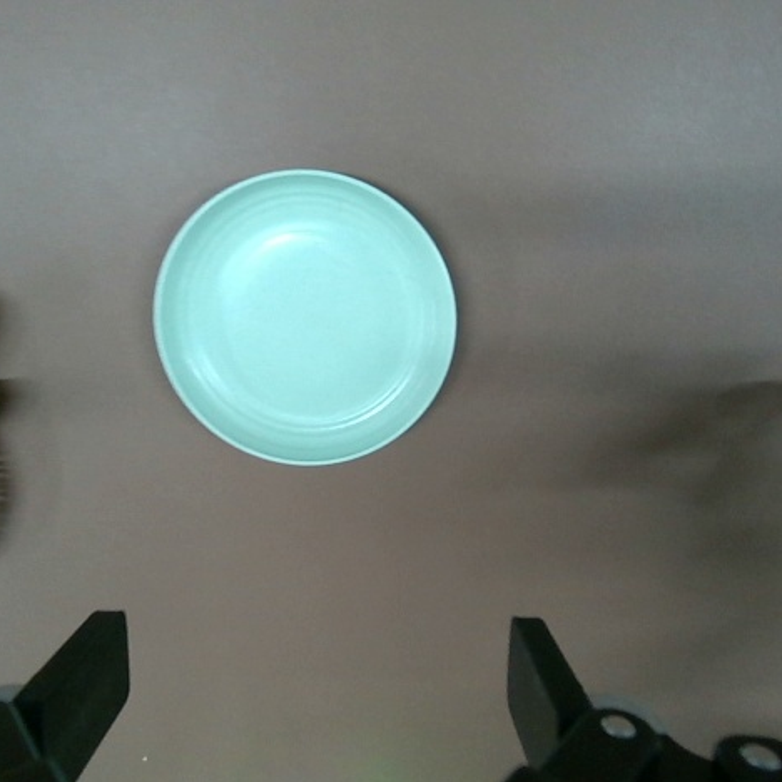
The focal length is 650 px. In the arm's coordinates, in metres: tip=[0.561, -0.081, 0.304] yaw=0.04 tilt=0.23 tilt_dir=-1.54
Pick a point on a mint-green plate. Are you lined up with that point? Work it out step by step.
Mint-green plate: pixel (306, 304)
Spot straight below the gripper: (346, 361)
Error right in the picture ≈ -0.026 m
Error up in the picture ≈ 0.041 m
Picture right, in the arm's axes = (cos(yaw), sin(yaw)) = (cos(0.04), sin(0.04)) = (0.999, 0.040)
Picture up, in the arm's axes = (-sin(yaw), cos(yaw)) = (-0.040, 0.999)
Move = error right × picture right + error up × picture up = -0.026 × (0.999, 0.040) + 0.041 × (-0.040, 0.999) = (-0.028, 0.040) m
New position = tip + move = (0.561, -0.081) + (-0.028, 0.040) = (0.533, -0.041) m
Distance to move = √((-0.028)² + 0.040²) = 0.049 m
Lined up (within 0.02 m)? 0.049 ≥ 0.02, so no
